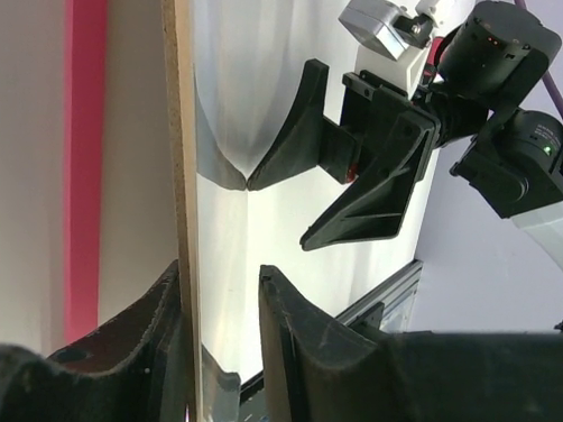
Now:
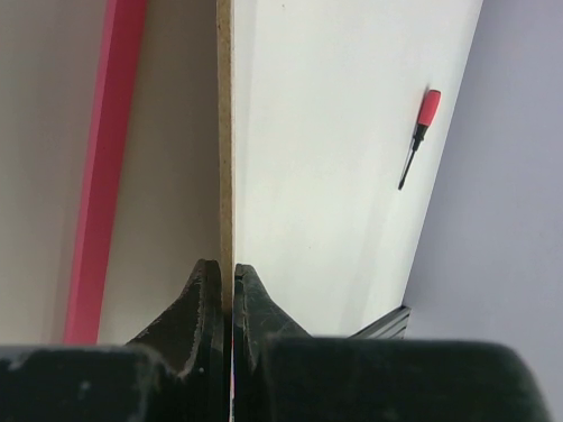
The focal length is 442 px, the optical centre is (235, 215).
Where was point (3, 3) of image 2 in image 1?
out of view
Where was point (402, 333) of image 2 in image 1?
[415, 286]
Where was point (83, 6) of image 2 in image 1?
[39, 0]
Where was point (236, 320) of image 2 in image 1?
on the gripper
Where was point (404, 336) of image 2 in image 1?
[418, 289]
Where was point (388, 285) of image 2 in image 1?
[398, 242]
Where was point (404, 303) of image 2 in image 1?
[416, 257]
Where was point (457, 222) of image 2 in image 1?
hidden
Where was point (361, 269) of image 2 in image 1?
hidden
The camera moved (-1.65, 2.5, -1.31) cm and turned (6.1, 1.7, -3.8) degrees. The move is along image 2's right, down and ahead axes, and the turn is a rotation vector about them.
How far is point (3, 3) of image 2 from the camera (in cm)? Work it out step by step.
Same point in image 1: out of view, so can't triangulate
Depth by eye ≈ 22.4 cm
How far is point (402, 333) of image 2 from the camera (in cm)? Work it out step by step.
Same point in image 1: (415, 286)
Lens distortion: small
With the camera's turn undone = (415, 286) rotated by (-6.1, -1.7, 3.8) degrees = (397, 346)
Disparity in y = 346 − 333 = 13 px
Pixels from centre = 346 − 215 = 131 px
Depth = (focal length × move down − pixels from centre × move ahead) / disparity = (442 × 2.5 − 131 × (-1.31)) / 13 = (1105 − (-171.61)) / 13 = 1276.61 / 13 = 98.2 cm
